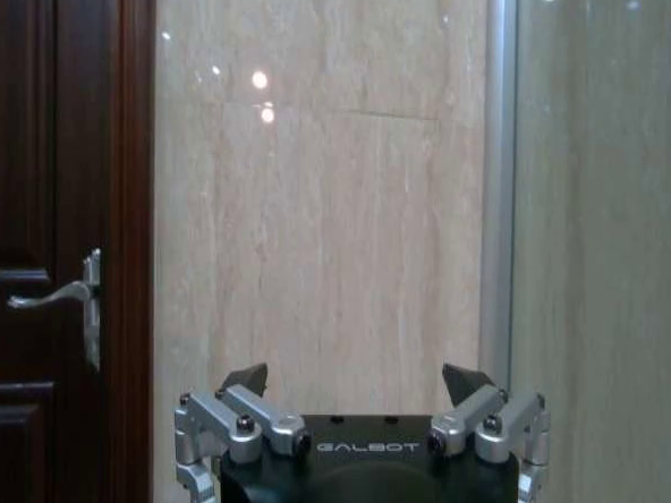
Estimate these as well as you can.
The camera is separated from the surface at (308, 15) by 52.8 cm.
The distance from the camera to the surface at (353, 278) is 54.2 cm.
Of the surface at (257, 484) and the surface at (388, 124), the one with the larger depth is the surface at (388, 124).
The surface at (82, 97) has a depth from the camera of 57.3 cm.
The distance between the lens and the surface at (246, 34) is 51.6 cm.
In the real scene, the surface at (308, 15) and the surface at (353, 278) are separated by 29.0 cm, point to point.
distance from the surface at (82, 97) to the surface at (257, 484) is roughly 63.3 cm
